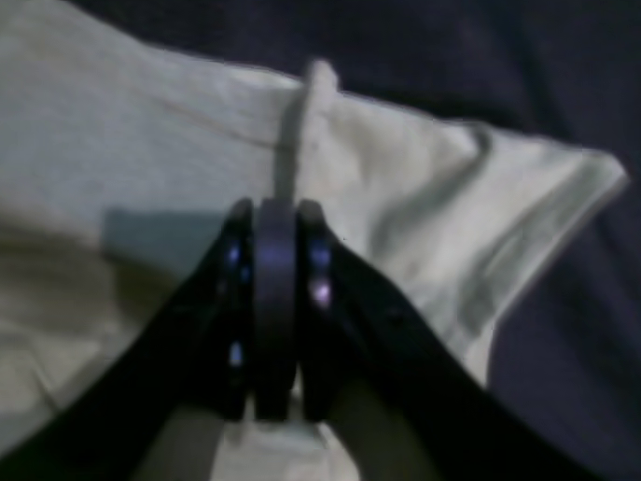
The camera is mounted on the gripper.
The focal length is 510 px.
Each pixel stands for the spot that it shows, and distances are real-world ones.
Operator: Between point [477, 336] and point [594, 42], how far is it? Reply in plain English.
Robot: Point [594, 42] and point [477, 336] are 4.5 inches apart.
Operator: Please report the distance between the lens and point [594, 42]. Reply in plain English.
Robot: Measured from the camera, point [594, 42] is 7.5 inches away.
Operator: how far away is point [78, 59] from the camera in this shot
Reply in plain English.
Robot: From the viewpoint of this photo, point [78, 59] is 6.1 inches away.
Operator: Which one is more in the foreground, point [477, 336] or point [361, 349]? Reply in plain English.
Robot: In the comparison between point [477, 336] and point [361, 349], the closer to the camera is point [361, 349].
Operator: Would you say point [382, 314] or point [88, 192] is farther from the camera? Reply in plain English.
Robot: Between point [382, 314] and point [88, 192], the more distant from the lens is point [88, 192].
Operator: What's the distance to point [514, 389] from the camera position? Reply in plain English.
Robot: Looking through the camera, point [514, 389] is about 8.7 inches away.
